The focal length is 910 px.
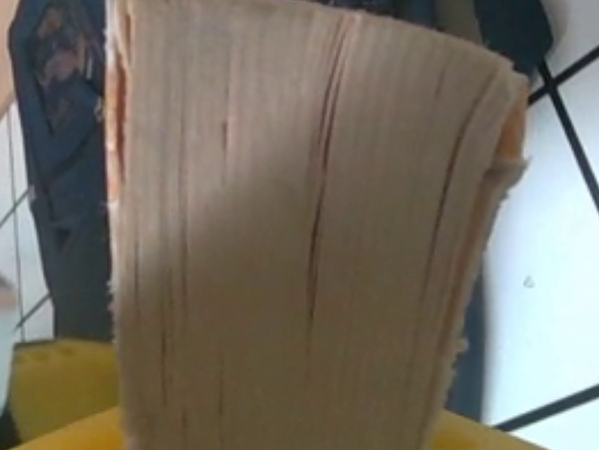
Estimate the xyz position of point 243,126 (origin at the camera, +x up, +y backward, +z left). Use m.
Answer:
(0.006, -0.059, 0.004)

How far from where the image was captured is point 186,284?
0.062 meters

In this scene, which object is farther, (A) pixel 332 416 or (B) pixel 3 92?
(B) pixel 3 92

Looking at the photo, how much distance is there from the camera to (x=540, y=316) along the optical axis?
31.9 centimetres

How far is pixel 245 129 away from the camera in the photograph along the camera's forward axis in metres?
0.059

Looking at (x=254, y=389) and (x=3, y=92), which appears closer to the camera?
(x=254, y=389)

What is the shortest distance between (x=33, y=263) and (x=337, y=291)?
0.669m

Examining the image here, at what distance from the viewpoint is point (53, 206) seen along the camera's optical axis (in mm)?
557

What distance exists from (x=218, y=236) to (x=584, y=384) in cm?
26.7

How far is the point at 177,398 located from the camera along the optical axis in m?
0.065

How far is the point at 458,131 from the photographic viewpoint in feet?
0.197

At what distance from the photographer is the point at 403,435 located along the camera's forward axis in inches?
2.62

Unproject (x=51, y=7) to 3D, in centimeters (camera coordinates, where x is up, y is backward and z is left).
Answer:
(13.8, -55.5, 15.8)

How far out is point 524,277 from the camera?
0.326 metres

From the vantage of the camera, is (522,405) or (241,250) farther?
(522,405)

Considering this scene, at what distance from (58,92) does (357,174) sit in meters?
0.523

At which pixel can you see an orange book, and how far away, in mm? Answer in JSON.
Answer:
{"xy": [302, 245], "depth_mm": 61}

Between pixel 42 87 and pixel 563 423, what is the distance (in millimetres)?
394
